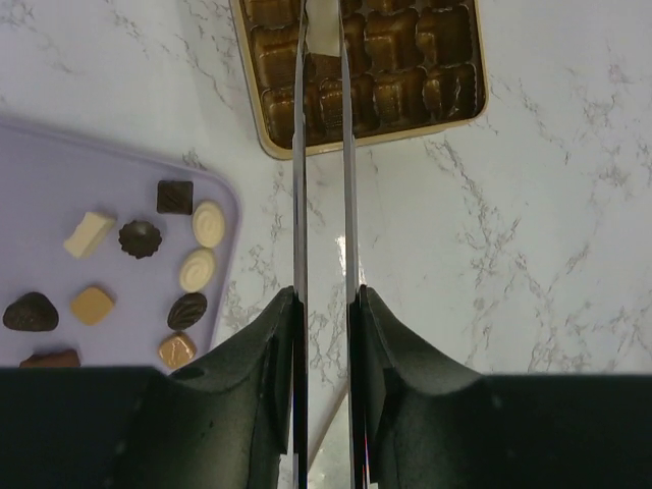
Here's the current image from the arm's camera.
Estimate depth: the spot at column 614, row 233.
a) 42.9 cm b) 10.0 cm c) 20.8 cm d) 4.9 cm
a
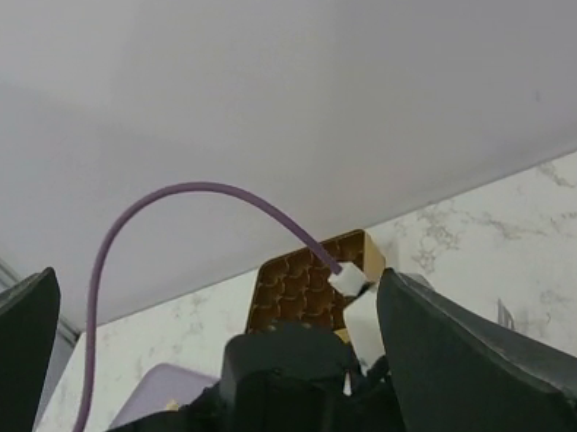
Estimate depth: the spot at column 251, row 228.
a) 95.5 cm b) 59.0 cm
a
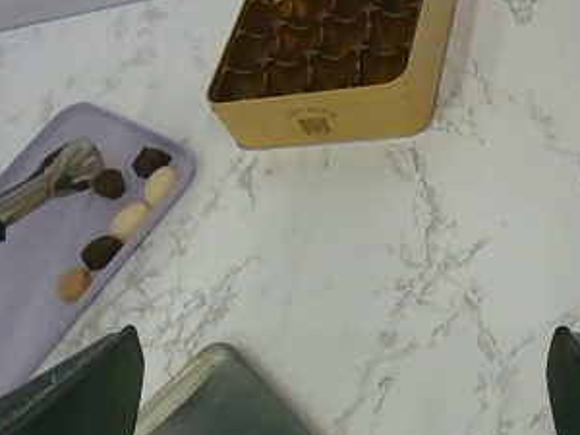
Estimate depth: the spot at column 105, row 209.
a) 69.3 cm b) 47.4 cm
a
